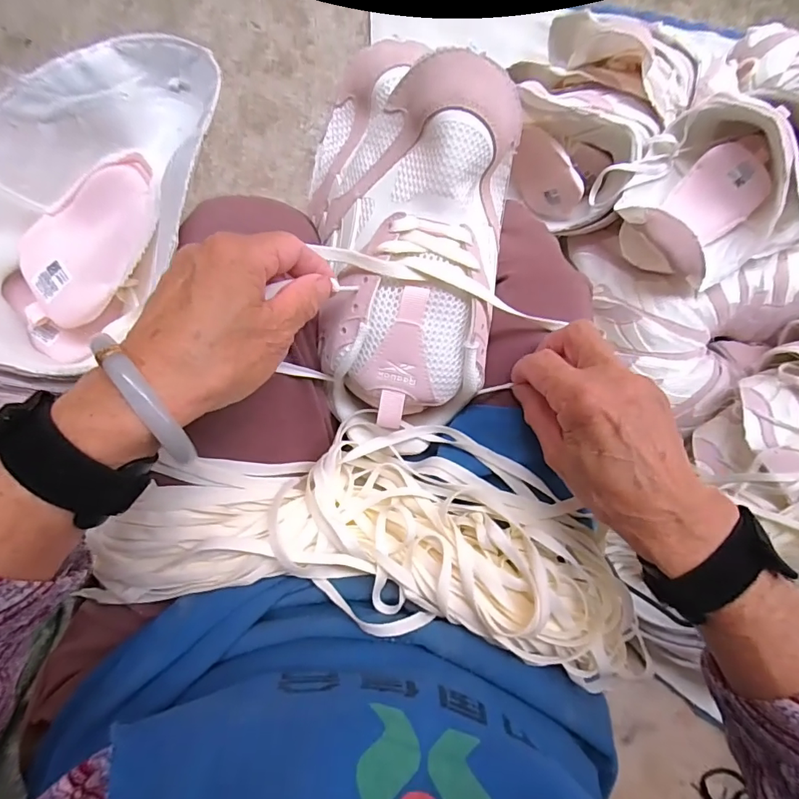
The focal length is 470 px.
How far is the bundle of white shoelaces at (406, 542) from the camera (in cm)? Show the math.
Endpoints: (87, 538), (641, 637)
Actual size ≈ 36.6 cm
Apparent size = √((641 - 87)² + (637 - 538)²) = 563 px
Depth = focal length · actual size / apparent size = 470 · 36.6 / 563 = 30.6 cm
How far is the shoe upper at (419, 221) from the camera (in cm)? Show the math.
Endpoints: (445, 47), (390, 429)
Actual size ≈ 24.6 cm
Apparent size = √((445 - 390)² + (429 - 47)²) = 386 px
Depth = focal length · actual size / apparent size = 470 · 24.6 / 386 = 30.0 cm
